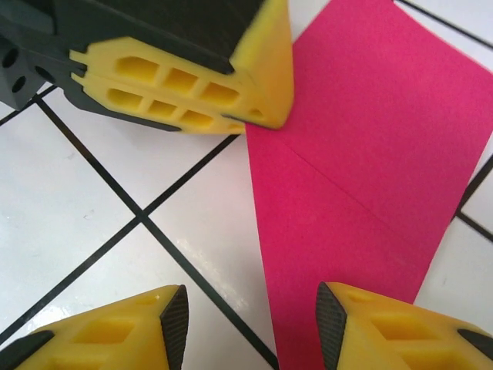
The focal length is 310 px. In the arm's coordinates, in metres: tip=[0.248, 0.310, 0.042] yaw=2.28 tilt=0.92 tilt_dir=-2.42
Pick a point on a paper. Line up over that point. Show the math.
Paper: pixel (370, 147)
Going straight down, the gripper lands at: (254, 309)
Gap right in the picture ≈ 0.055 m
Gap up in the picture ≈ 0.065 m
Picture right, in the arm's axes = (cos(yaw), sin(yaw)) = (cos(2.28), sin(2.28)) = (-0.651, 0.759)
Picture up, in the arm's axes = (-sin(yaw), cos(yaw)) = (-0.759, -0.651)
Move = gap right · picture right + gap up · picture up = 0.055 · (-0.651, 0.759) + 0.065 · (-0.759, -0.651) = (-0.085, -0.001) m
Goal = tip + move = (0.248, 0.310) + (-0.085, -0.001) = (0.163, 0.309) m
Length of the move = √((-0.085)² + (-0.001)²) = 0.085 m
Lined up before moving (within 0.02 m)? 0.085 ≥ 0.02, so no
